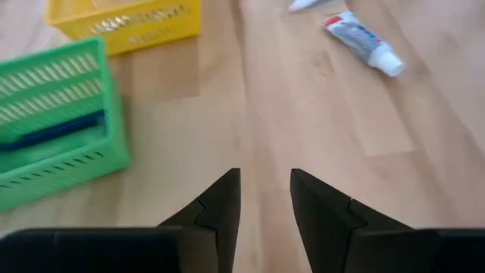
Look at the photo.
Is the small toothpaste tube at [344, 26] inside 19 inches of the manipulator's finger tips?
yes
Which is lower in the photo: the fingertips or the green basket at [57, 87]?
the fingertips
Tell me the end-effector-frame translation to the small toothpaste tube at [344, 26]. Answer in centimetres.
10 centimetres to the right, 8 centimetres up, 19 centimetres forward
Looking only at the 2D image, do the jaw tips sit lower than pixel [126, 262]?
no
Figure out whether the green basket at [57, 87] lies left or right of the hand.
left
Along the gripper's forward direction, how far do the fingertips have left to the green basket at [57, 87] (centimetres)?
13 centimetres
